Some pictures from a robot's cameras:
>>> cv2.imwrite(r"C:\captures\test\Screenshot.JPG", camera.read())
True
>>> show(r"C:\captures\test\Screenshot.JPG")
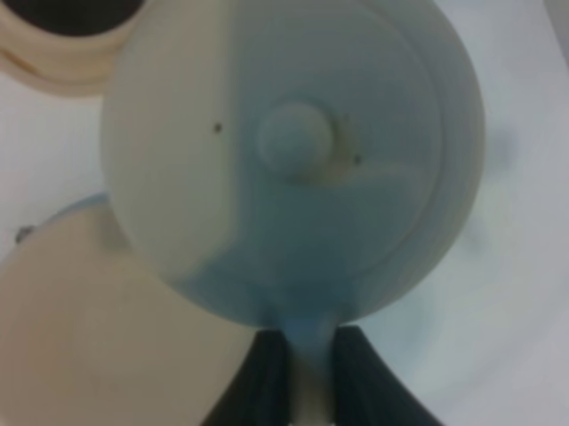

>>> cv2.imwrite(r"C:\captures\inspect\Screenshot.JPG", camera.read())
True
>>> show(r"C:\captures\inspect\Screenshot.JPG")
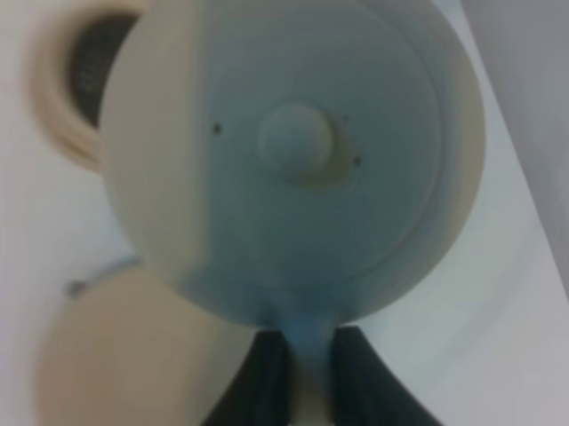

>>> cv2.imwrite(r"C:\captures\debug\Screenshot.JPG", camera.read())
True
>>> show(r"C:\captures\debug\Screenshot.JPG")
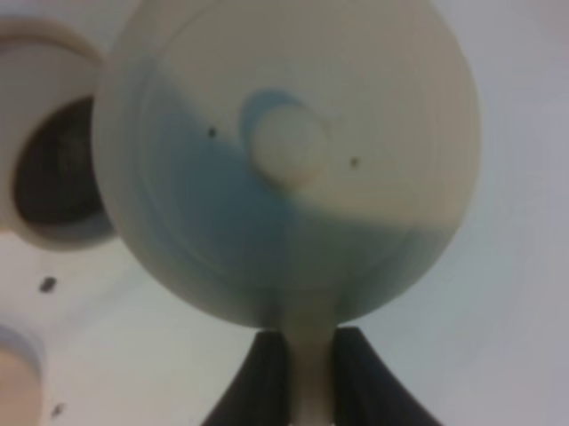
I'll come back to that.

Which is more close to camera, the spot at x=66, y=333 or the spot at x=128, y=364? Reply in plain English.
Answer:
Pretty sure it's the spot at x=66, y=333.
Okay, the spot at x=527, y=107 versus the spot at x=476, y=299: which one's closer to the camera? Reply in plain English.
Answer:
The spot at x=527, y=107, it seems.
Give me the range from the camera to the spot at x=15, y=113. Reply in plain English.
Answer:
The spot at x=15, y=113 sits about 14.3 centimetres away.
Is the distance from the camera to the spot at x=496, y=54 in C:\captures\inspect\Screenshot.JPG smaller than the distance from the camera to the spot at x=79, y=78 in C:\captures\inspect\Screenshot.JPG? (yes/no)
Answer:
No.
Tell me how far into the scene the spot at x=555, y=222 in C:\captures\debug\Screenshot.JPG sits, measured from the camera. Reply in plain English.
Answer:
Close to 32.0 centimetres.
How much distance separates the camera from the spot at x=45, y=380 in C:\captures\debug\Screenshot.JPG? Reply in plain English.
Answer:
Roughly 23.9 centimetres from the viewpoint.
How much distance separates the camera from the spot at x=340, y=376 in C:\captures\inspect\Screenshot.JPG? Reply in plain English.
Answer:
About 9.9 centimetres.
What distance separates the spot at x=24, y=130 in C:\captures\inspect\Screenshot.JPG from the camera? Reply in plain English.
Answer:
Roughly 22.5 centimetres from the viewpoint.
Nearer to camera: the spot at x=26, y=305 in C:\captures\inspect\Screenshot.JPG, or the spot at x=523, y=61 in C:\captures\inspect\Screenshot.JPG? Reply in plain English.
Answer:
The spot at x=26, y=305 in C:\captures\inspect\Screenshot.JPG, I think.
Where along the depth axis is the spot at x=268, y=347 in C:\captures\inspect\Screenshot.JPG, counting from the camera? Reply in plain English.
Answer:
It's 10.5 centimetres away.
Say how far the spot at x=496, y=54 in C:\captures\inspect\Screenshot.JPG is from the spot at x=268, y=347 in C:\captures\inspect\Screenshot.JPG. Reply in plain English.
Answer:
That's roughly 30.8 centimetres.
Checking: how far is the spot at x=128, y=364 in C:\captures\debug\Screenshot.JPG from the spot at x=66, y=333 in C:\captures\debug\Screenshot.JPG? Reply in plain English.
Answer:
Looks like 5.5 centimetres.
